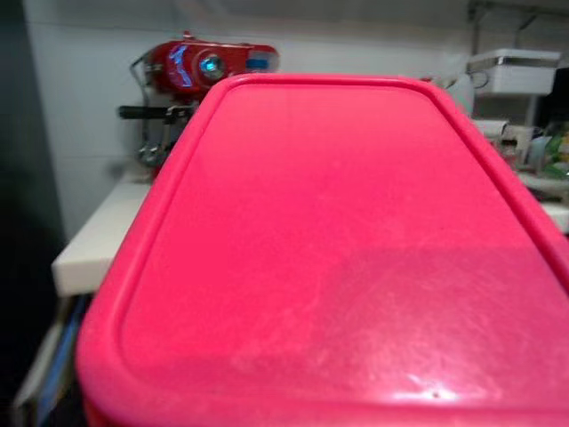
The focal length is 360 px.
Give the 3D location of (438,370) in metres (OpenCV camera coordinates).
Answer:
(0.036, 0.037, 0.085)

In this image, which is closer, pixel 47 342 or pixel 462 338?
pixel 462 338

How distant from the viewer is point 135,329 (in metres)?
0.10

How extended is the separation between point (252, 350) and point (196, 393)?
0.056 ft

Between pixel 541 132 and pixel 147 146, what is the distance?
891 millimetres

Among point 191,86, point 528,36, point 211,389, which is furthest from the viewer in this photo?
point 528,36

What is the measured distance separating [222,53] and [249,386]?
0.70m

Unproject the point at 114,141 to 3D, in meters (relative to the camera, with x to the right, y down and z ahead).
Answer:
(-0.389, -0.165, 0.822)

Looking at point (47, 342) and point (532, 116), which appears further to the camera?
point (532, 116)

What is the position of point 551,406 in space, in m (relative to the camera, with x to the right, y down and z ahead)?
(0.056, 0.040, 0.076)

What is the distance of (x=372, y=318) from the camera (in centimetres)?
10.0

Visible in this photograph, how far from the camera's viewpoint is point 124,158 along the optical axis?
0.83 meters

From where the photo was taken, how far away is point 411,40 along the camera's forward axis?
97.6 cm

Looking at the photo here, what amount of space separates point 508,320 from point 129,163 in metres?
0.87

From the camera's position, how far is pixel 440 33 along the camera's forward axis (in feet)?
3.26

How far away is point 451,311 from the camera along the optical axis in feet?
0.33

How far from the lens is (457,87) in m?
0.86

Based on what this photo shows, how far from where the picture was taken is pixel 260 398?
81mm

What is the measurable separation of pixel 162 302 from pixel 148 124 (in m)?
0.71

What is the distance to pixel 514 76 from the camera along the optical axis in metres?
0.92

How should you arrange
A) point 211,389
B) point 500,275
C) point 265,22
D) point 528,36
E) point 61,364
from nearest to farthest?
point 211,389 < point 500,275 < point 61,364 < point 265,22 < point 528,36

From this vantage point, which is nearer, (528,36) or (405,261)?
(405,261)

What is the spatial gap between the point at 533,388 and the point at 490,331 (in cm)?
1.6
